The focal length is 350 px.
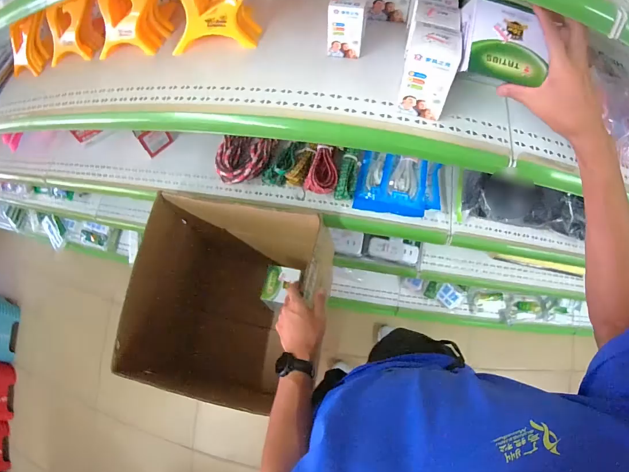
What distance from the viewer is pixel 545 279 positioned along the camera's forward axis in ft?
3.57

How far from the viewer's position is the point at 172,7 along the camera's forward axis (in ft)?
2.02

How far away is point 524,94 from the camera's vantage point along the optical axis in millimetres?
316

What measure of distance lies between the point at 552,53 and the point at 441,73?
5.50 inches

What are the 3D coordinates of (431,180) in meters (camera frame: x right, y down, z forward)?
(0.267, -0.131, 0.774)

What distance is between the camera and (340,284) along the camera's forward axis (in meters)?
1.43

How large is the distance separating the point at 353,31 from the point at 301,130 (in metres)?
0.18

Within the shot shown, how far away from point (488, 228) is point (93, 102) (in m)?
0.90

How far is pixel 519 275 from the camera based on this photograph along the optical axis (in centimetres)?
109.8

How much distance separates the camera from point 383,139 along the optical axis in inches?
18.35

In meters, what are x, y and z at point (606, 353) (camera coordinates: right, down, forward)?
(0.294, 0.122, 0.255)

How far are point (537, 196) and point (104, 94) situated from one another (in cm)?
93.2

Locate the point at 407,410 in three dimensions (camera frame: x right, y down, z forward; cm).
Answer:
(9.1, 18.0, 32.1)

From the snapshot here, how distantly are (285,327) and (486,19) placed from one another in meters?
0.55

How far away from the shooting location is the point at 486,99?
48.3 centimetres

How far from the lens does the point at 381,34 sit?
0.55m

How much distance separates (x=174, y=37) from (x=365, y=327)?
151.7 centimetres

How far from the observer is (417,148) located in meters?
0.46

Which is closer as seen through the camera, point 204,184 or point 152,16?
point 152,16
